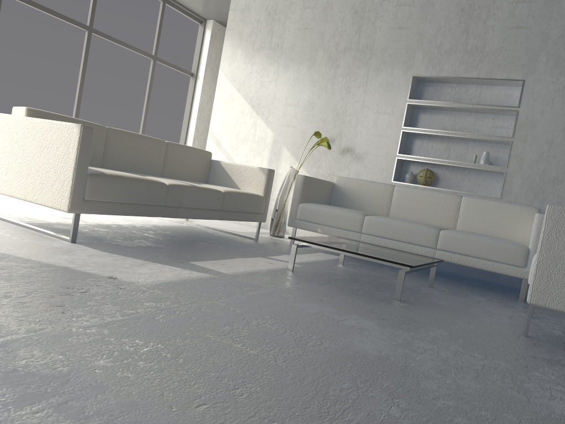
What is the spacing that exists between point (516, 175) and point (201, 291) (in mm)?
3099

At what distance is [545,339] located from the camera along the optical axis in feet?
7.23

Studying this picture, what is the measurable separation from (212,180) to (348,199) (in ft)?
4.05

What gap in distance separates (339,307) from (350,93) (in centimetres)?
309

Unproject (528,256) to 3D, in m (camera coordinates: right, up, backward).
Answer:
(1.61, -0.29, -3.19)

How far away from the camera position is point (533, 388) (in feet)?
4.85

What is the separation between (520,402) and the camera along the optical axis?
4.39ft

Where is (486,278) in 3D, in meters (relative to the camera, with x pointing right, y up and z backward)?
(1.70, -0.55, -4.07)

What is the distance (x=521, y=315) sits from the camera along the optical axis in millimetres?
2699

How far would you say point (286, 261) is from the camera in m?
3.13

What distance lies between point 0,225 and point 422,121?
357cm

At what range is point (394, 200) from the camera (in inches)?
167

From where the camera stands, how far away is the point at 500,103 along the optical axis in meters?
4.27

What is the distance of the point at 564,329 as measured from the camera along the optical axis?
2508mm

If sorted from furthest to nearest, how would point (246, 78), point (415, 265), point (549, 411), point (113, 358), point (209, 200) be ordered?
point (246, 78), point (209, 200), point (415, 265), point (549, 411), point (113, 358)

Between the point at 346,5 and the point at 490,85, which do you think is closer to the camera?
the point at 490,85

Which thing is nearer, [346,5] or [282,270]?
[282,270]

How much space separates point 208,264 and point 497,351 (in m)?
1.41

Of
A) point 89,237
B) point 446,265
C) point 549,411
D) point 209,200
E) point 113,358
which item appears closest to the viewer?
point 113,358

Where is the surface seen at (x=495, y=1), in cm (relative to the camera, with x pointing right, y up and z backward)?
(180, 178, -413)

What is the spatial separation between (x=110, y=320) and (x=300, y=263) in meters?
1.87

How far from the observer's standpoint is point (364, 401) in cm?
115

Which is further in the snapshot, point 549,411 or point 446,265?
point 446,265
